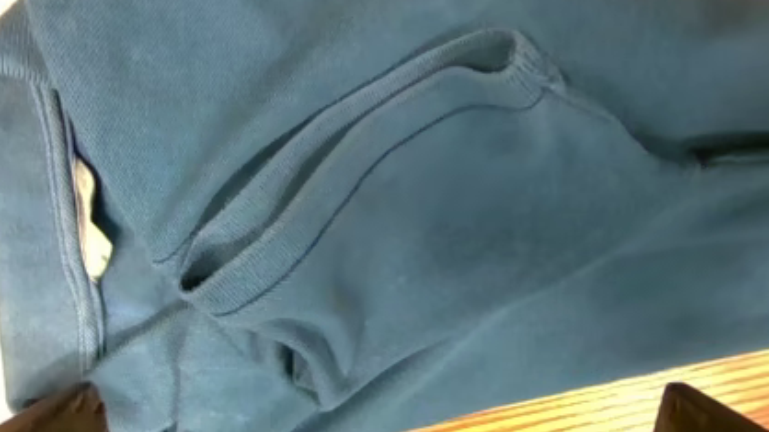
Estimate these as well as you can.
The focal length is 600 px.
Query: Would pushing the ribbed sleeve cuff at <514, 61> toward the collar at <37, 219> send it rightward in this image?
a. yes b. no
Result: b
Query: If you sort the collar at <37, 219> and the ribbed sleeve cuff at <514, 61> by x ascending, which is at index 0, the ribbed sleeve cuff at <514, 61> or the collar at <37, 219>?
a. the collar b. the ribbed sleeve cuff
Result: a
